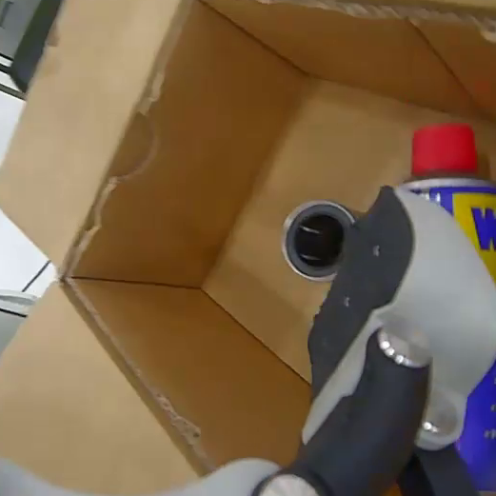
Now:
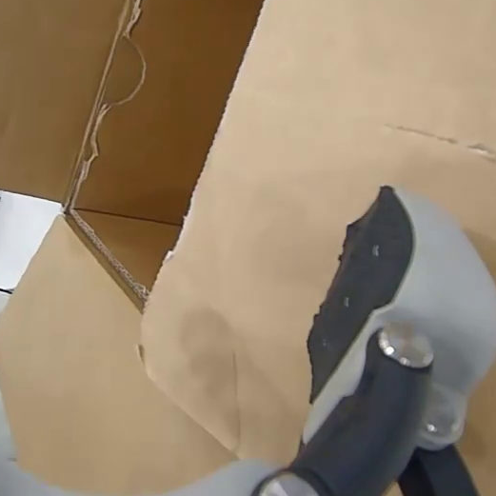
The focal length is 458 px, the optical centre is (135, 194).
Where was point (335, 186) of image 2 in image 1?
hidden
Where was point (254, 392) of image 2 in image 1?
out of view
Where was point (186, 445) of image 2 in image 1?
out of view
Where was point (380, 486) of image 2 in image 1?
on the gripper
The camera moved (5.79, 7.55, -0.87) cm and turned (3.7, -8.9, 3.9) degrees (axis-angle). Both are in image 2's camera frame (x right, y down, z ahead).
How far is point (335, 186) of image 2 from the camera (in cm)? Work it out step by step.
Match in image 1: hidden, so can't triangulate
Estimated depth ≈ 13.0 cm
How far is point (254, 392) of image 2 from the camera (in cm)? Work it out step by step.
Match in image 1: out of view, so can't triangulate
Estimated depth ≈ 14.6 cm
